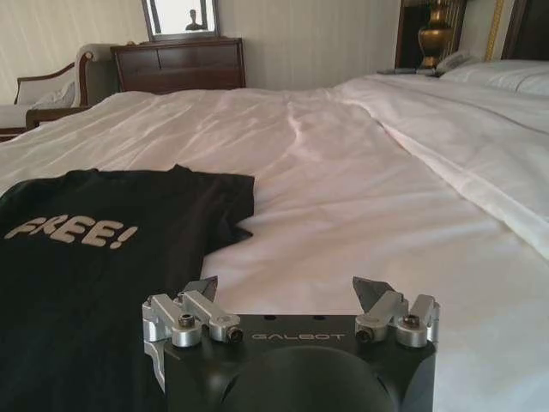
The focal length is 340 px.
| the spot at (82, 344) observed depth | 29 centimeters |
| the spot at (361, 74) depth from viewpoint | 341 centimeters |
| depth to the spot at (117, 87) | 313 centimeters |
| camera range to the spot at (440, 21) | 213 centimeters |
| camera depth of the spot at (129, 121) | 105 centimeters |
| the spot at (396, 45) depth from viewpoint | 326 centimeters |
